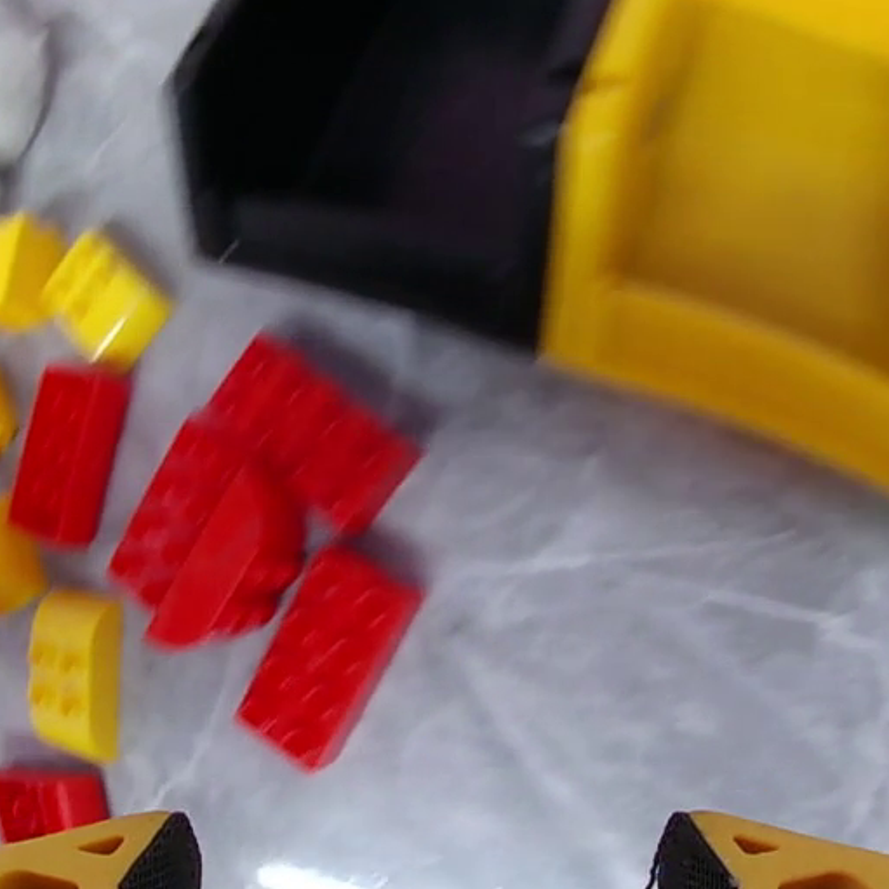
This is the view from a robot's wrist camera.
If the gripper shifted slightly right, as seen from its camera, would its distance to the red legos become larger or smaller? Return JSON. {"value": "larger"}
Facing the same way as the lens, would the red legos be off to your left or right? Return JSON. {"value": "left"}
